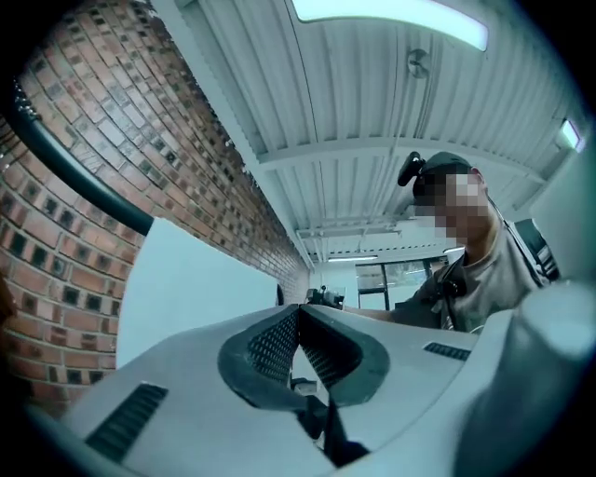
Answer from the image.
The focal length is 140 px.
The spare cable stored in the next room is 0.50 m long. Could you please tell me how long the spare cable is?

0.50 m.

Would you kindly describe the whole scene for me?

This is a wide fisheye view of an indoor space with a brick wall on the left and a white corrugated ceiling with bright lights. A person with a blurred face is on the right, and pale gripper parts with dark textured pads fill the foreground.

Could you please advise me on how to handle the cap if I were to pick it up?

Gently, by the brim.

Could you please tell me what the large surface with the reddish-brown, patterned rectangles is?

A brick wall.

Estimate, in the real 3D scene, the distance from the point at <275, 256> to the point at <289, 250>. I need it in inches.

22.6

